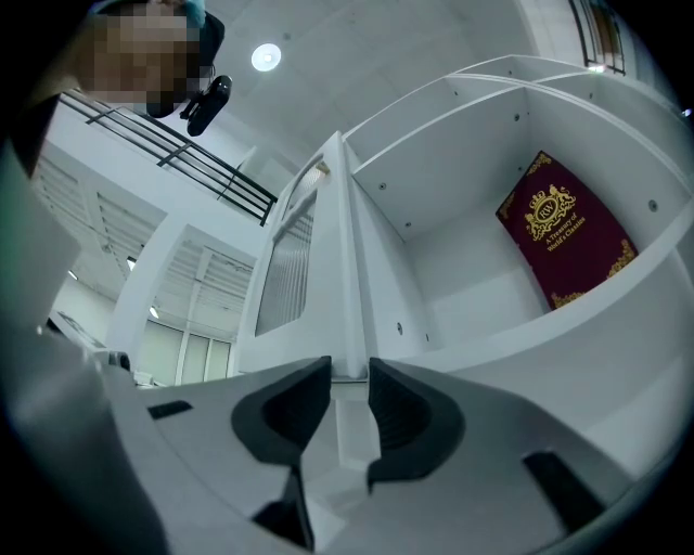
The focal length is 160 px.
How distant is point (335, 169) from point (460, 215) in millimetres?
329

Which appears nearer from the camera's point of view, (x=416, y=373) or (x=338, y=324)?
(x=416, y=373)

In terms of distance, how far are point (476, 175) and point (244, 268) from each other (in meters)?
2.59

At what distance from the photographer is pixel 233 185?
78.99 inches

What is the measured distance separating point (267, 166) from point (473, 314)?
14.711 feet

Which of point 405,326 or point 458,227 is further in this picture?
point 458,227

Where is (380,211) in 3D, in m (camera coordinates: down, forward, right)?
(-0.141, 0.340, 0.068)

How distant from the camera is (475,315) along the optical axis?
27.0 centimetres

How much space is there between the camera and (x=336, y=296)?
0.14 metres

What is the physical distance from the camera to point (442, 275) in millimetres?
345

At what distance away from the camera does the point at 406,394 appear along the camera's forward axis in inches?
2.49

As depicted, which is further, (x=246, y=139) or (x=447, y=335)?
(x=246, y=139)

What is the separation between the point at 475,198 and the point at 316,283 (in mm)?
424

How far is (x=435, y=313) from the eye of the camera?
325mm

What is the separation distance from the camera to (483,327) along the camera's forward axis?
25.2 cm

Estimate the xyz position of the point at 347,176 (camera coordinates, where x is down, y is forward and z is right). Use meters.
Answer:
(-0.175, 0.259, -0.003)

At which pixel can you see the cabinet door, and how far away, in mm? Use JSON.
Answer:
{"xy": [346, 261], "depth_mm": 149}

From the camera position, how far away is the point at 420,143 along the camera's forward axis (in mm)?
229
